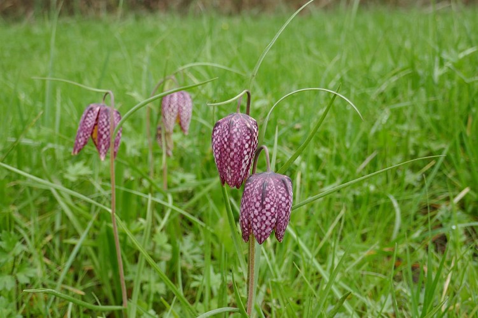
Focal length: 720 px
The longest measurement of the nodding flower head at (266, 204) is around 4.7 cm.
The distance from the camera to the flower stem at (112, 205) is 41.1 cm.
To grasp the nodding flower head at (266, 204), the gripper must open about 2.5 cm.
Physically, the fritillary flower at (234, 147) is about 4.2 cm in length.
